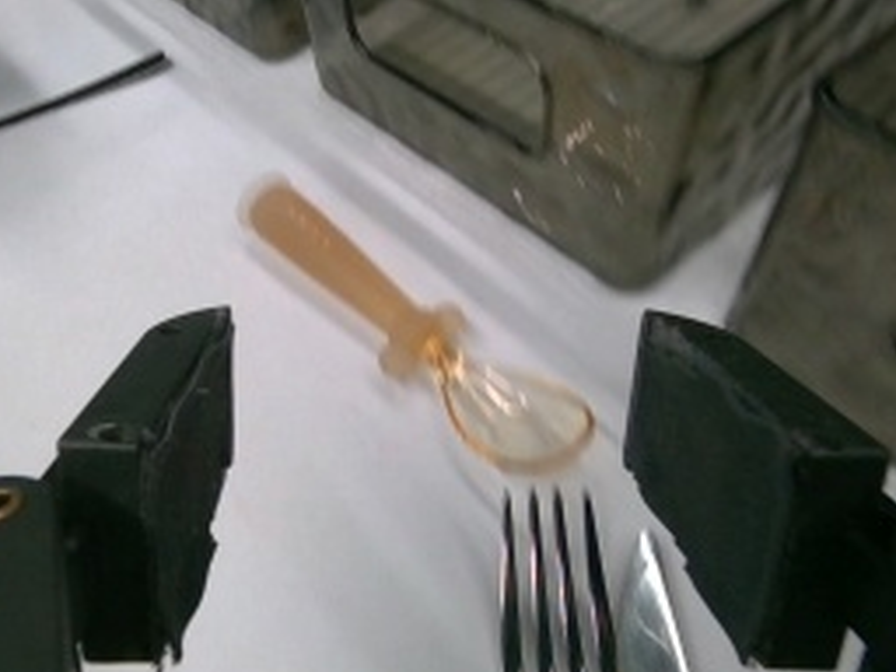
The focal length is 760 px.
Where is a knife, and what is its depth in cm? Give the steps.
Location: (659, 670)
Opposite edges: (618, 642), (672, 628)
Span in the image = √((672 − 618)² + (642 − 628)²) = 56 px
Physical span ≈ 1.2 cm
Depth = focal length × physical span ÷ span in the image = 760 × 1.2 ÷ 56 = 16.3 cm
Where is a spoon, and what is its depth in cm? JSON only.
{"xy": [519, 418], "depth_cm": 19.1}
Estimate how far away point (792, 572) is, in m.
0.071
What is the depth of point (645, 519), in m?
0.172
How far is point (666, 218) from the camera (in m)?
0.189
